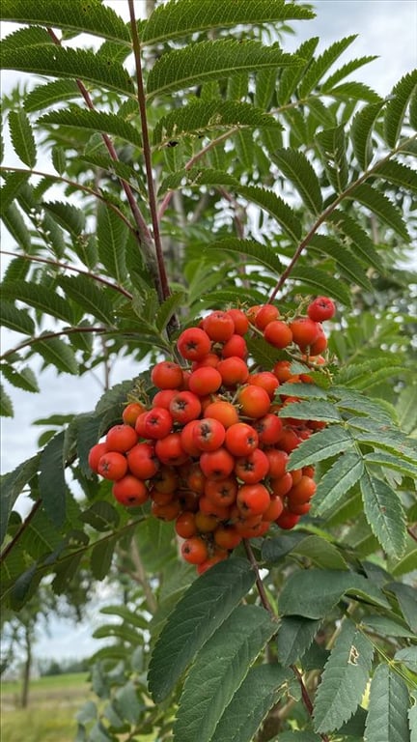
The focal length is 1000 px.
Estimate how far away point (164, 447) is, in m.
0.343
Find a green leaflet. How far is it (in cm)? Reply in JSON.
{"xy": [212, 64], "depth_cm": 34.0}
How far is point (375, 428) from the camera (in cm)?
32.6
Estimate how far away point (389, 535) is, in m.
0.295
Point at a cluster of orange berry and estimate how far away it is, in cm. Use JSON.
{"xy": [218, 434], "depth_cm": 32.9}
